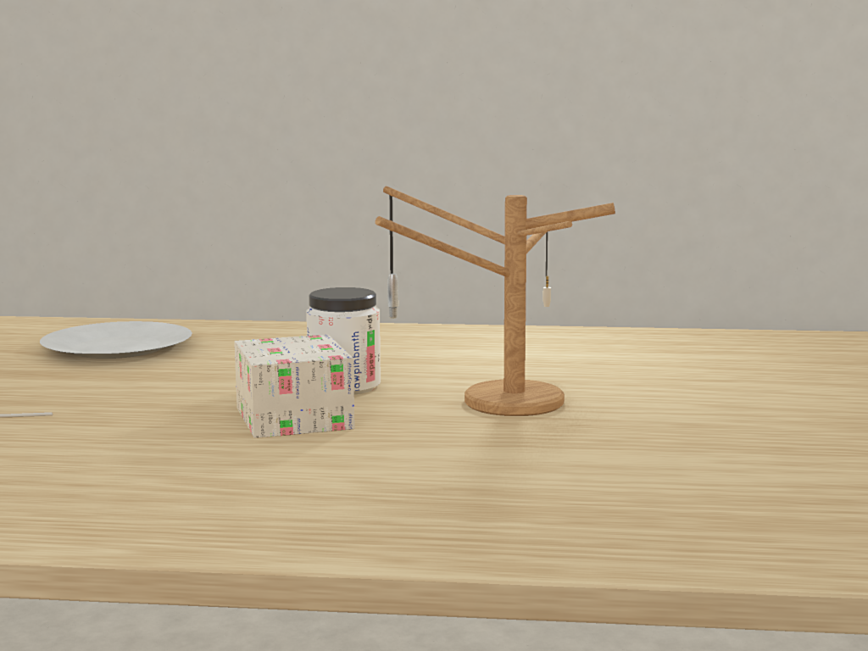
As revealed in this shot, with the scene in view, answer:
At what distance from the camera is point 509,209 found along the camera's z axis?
52.06 inches

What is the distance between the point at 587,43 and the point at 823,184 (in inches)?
41.54

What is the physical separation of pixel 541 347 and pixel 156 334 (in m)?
0.514

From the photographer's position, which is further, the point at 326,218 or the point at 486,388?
the point at 326,218

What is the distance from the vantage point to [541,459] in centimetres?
118.2

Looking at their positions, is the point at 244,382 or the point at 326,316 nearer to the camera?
the point at 244,382

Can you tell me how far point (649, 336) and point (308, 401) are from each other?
605 millimetres

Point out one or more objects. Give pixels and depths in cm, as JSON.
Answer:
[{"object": "plate", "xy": [115, 339], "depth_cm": 167.7}, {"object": "jar", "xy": [350, 329], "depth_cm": 139.0}]

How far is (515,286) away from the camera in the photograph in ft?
4.384

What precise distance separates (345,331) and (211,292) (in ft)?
12.393

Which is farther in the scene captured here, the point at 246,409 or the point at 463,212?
the point at 463,212

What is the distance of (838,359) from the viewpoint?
61.57 inches

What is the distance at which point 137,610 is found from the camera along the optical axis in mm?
2475

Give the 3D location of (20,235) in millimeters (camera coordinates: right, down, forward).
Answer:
(-1664, -364, 5077)

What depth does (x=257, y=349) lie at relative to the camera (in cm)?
130.1

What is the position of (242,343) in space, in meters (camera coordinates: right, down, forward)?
(-0.202, 0.019, 1.329)

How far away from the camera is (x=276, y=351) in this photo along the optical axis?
50.93 inches

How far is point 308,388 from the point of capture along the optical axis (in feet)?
4.128
